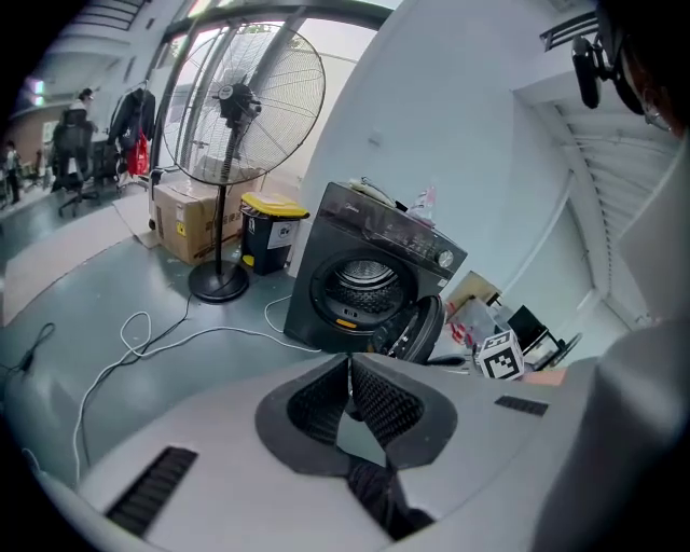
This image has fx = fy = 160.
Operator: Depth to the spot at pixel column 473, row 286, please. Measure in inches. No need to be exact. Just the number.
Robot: 56
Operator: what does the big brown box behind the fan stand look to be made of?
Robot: Cardboard
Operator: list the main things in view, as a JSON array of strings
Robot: ["pedestal fan", "cardboard box", "black bin with yellow lid", "washing machine", "white cable", "cube with black and white marker", "office chair", "hanging dark clothes", "red bag", "gripper jaws"]
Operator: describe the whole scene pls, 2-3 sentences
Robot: A fisheye view of a bright indoor space with a grey-green floor, where a dark front-loading washing machine stands open against a white wall. To its left are a large pedestal fan, a cardboard box and a black bin with a yellow lid, with a white cable running across the floor. The gripper's pale body and black jaws fill the bottom of the view, and people and office chairs are visible in the far left background.
